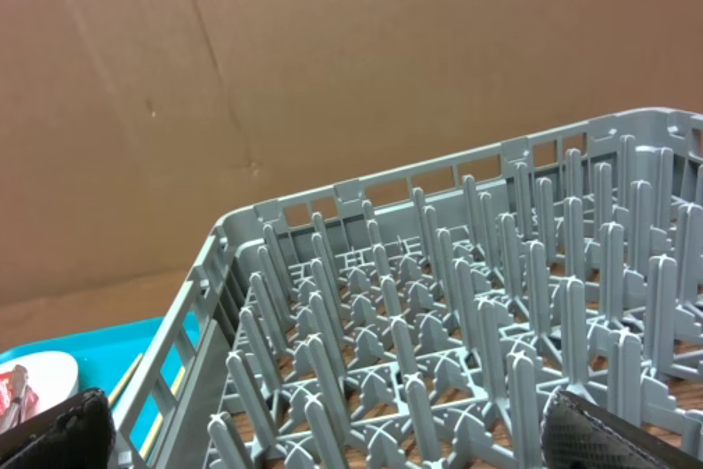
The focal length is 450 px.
Looking down the gripper's axis, the fingertips are behind the grey dish rack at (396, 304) by 262 mm.
The grey dish rack is positioned to the gripper's right.
